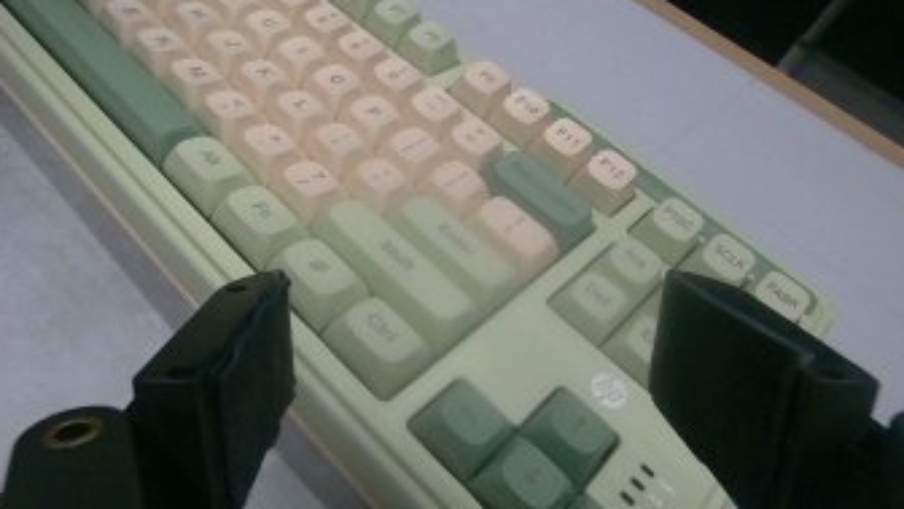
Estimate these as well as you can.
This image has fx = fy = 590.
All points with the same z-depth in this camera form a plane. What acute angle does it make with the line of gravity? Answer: 44 degrees
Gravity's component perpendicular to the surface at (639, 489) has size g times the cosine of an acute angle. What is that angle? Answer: 4 degrees
